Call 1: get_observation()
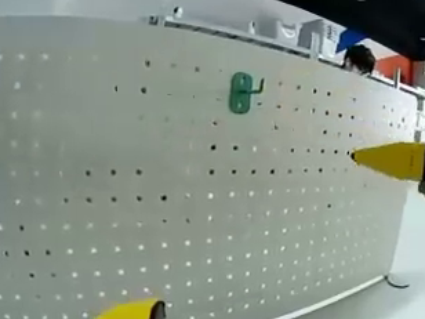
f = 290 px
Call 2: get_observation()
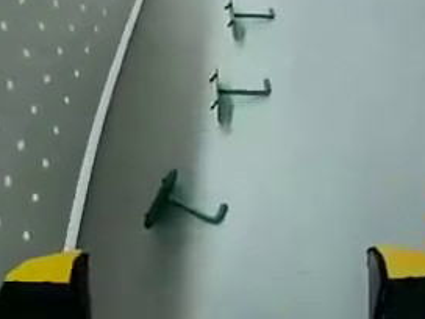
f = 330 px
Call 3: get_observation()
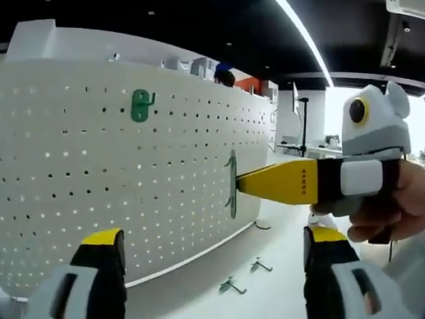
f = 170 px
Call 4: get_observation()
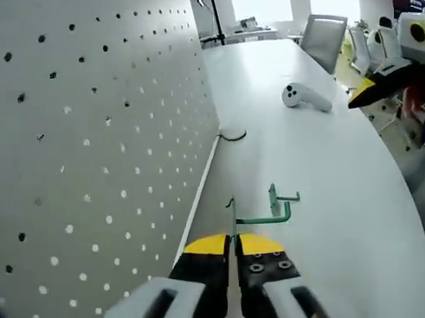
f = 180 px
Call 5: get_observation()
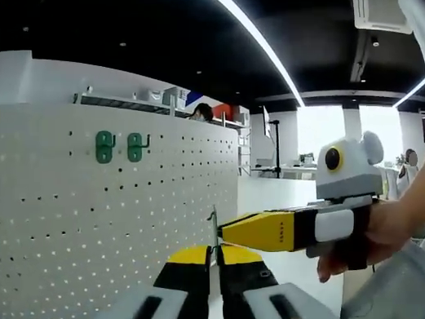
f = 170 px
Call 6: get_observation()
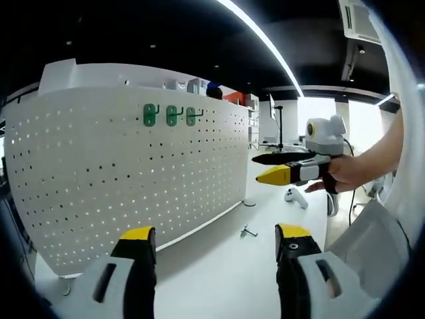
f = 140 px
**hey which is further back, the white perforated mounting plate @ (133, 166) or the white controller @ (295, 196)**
the white controller

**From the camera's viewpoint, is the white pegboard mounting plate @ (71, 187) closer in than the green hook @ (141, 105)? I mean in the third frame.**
yep

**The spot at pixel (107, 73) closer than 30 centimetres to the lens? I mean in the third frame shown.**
yep

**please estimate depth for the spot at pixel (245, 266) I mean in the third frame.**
around 32.9 centimetres

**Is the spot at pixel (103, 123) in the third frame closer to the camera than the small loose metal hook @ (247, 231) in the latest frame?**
yep

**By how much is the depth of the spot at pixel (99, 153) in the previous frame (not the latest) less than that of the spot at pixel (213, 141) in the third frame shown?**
12.8 centimetres

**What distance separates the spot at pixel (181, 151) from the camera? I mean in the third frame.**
around 27.9 centimetres

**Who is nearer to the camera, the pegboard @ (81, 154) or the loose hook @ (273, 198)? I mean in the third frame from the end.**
the pegboard

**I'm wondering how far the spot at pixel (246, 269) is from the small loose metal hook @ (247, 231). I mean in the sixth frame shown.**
around 13.4 centimetres

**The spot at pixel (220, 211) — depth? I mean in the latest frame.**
around 45.5 centimetres

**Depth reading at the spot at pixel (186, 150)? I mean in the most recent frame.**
around 31.9 centimetres

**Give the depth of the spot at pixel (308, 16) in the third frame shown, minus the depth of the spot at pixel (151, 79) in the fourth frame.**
158.1 centimetres

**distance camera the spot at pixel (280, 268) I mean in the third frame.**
around 31.3 centimetres

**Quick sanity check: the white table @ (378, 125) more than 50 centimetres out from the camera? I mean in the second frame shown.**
nope

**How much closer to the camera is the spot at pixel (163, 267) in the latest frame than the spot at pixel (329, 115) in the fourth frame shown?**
11.7 centimetres

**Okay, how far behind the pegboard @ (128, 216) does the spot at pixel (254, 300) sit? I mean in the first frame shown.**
around 7.4 centimetres

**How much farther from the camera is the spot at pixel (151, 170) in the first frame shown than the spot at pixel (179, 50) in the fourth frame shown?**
7.3 centimetres

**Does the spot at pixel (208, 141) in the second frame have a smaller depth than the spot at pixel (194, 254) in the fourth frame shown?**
nope

